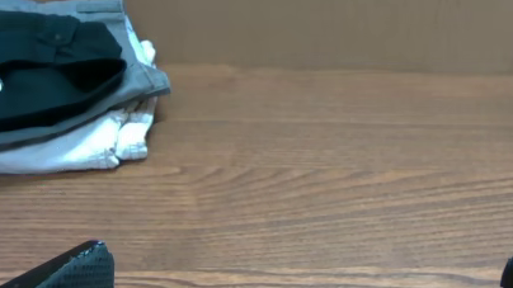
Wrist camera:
How much space is there between your fingertips and the black garment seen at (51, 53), in millimeters?

377

